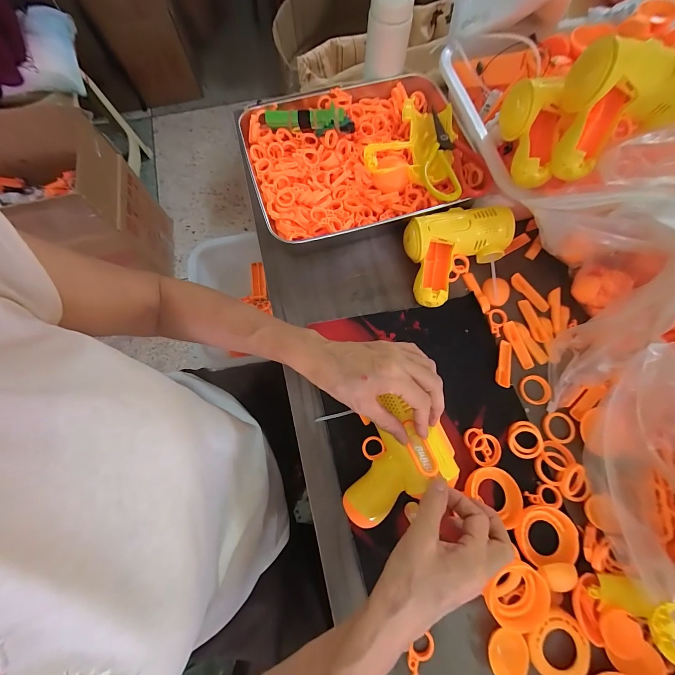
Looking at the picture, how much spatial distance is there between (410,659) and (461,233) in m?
0.452

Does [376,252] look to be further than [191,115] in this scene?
No

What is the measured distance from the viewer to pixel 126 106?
1.509m

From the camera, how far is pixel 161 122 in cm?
153.5

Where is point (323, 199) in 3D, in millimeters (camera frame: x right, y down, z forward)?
(-20, -188, 420)

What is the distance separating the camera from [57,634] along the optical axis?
0.144 meters

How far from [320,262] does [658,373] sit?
0.376 meters

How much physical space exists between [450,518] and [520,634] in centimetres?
12.6

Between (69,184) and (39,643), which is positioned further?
(69,184)

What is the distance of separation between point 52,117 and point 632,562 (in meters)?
1.569

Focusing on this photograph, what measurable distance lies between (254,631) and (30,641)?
1.161 feet

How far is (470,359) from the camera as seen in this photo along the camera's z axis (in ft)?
1.276

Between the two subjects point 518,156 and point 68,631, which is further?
point 518,156

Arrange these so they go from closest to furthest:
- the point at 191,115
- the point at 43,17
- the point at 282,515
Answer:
1. the point at 282,515
2. the point at 43,17
3. the point at 191,115

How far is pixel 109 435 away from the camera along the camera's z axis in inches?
7.53

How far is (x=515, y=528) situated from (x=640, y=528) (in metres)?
0.121

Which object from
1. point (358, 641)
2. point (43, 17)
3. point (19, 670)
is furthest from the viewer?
point (43, 17)

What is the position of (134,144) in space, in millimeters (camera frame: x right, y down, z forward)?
(-930, -885, 1410)

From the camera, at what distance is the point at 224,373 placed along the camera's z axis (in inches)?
20.59

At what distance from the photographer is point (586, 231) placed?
0.327 m

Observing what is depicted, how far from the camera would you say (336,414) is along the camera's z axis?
1.155ft

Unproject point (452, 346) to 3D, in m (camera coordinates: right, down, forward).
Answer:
(0.147, 0.012, 0.395)

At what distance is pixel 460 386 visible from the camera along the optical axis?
0.380 m
